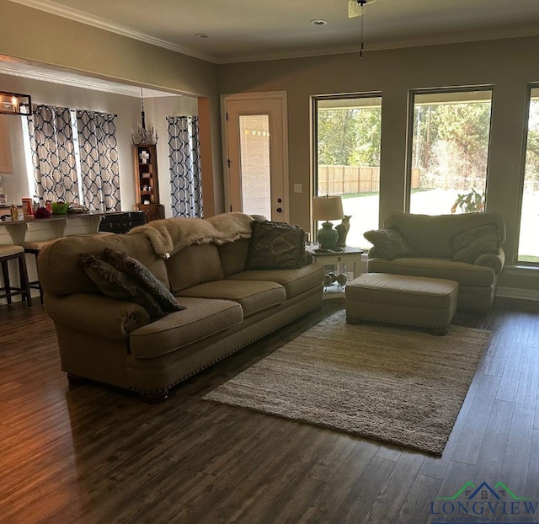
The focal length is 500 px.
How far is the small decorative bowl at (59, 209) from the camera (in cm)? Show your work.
Opposite edges: (51, 207), (69, 207)
Physical size: about 22.0 cm
Size in the image = 69 - 51 = 18 px
Depth = focal length * physical size / size in the image = 500 * 22.0 / 18 = 611.1 cm
